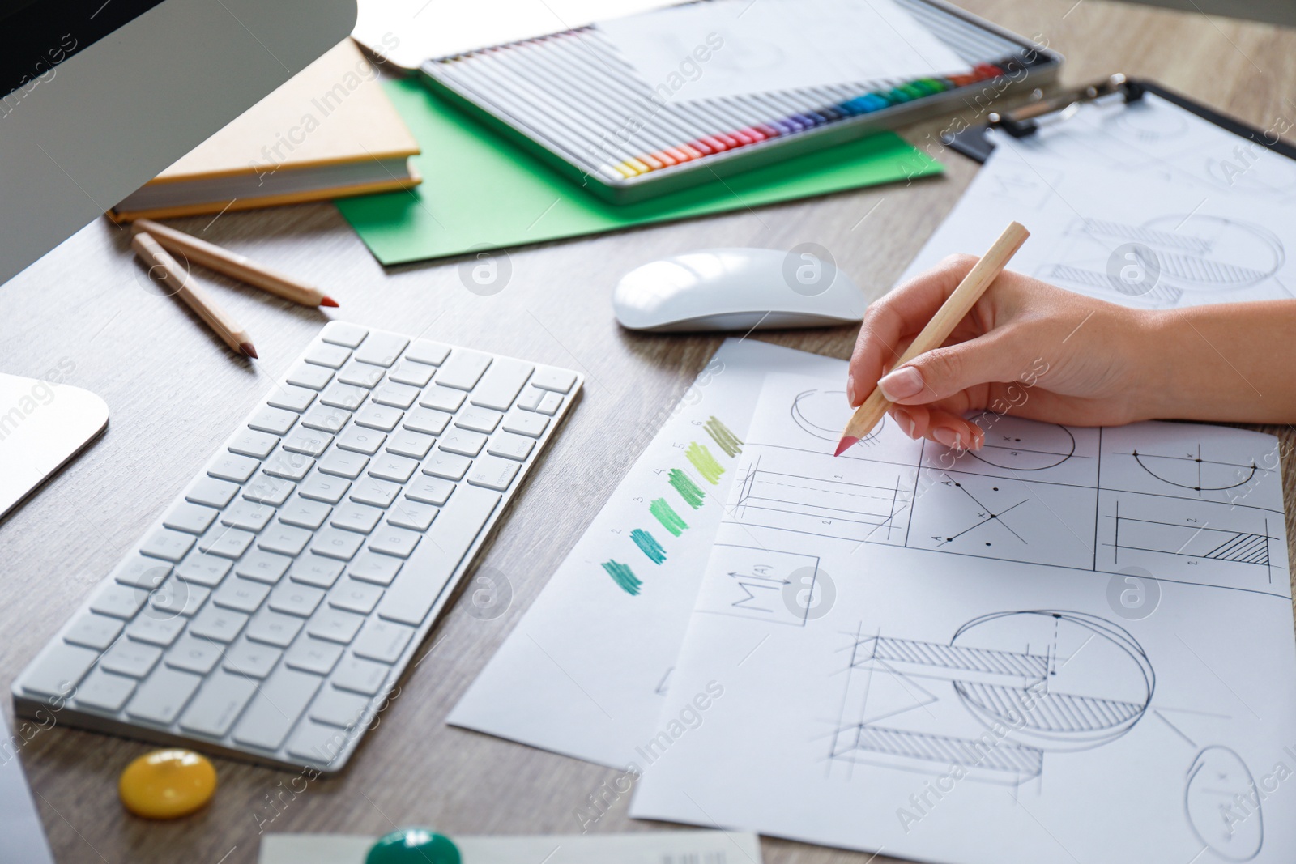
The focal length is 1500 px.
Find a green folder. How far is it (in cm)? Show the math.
Position in the image: (554, 203)
Edges: (341, 198), (937, 172)
Apparent size = √((937 − 341)² + (198 − 172)²) = 597 px
Physical size ≈ 30.8 cm
Depth = focal length × physical size ÷ apparent size = 1500 × 30.8 ÷ 597 = 77.4 cm
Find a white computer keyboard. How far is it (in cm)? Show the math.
Position in the image: (308, 555)
Edges: (101, 729), (522, 360)
Apparent size = √((522 − 101)² + (729 − 360)²) = 560 px
Physical size ≈ 20.9 cm
Depth = focal length × physical size ÷ apparent size = 1500 × 20.9 ÷ 560 = 56.0 cm
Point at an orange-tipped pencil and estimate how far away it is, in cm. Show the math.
Position in the image: (940, 325)
Edges: (836, 455), (1021, 227)
Apparent size = √((1021 − 836)² + (455 − 227)²) = 294 px
Physical size ≈ 12.5 cm
Depth = focal length × physical size ÷ apparent size = 1500 × 12.5 ÷ 294 = 63.8 cm
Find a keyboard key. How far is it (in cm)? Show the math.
Position in the image: (438, 556)
Edges: (393, 619), (485, 490)
Apparent size = √((485 − 393)² + (619 − 490)²) = 158 px
Physical size ≈ 6.0 cm
Depth = focal length × physical size ÷ apparent size = 1500 × 6.0 ÷ 158 = 57.0 cm
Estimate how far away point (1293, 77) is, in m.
0.918
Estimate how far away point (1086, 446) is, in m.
0.639
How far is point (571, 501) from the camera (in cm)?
60.3
